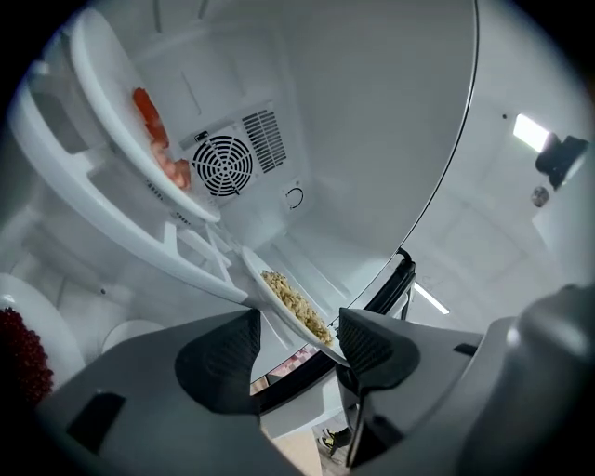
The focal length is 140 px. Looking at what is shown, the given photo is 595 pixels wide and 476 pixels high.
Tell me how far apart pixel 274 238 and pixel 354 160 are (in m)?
0.21

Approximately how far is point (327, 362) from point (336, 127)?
333 mm

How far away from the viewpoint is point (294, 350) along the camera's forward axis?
182 mm

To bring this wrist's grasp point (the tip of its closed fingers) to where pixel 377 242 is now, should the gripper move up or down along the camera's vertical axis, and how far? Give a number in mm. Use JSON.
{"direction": "up", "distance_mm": 49}

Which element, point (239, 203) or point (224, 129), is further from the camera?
point (239, 203)

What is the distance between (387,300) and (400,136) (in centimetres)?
23.1

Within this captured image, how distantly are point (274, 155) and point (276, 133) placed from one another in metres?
0.03

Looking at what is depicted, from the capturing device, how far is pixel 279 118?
0.16 metres

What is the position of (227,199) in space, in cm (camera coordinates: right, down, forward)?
(-10.6, -6.0, 19.1)

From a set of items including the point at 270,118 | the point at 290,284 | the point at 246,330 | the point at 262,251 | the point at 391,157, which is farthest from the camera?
the point at 262,251

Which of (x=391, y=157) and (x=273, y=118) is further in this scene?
(x=273, y=118)

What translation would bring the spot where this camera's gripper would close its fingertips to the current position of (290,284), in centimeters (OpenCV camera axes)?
(-2.3, 2.6, 12.8)

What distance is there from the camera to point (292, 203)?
0.28 m

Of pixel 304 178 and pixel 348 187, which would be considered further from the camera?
pixel 304 178

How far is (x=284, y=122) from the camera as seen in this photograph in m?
0.17

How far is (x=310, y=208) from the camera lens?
315 mm

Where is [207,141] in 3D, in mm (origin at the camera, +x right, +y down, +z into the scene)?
(-107, -115, 128)

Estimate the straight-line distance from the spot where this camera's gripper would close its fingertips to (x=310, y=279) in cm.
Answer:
12.7

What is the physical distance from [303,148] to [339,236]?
0.17 metres

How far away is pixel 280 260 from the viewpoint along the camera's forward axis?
10.53 inches

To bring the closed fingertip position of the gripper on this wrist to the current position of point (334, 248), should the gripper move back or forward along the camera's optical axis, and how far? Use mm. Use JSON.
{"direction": "forward", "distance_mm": 147}

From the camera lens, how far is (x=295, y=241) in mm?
284

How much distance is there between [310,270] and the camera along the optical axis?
0.24 metres

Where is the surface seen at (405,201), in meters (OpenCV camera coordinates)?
(0.130, -0.047, 0.144)

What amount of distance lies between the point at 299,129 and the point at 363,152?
110mm

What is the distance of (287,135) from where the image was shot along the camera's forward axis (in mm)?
187

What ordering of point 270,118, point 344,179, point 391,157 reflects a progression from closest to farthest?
point 391,157 < point 270,118 < point 344,179
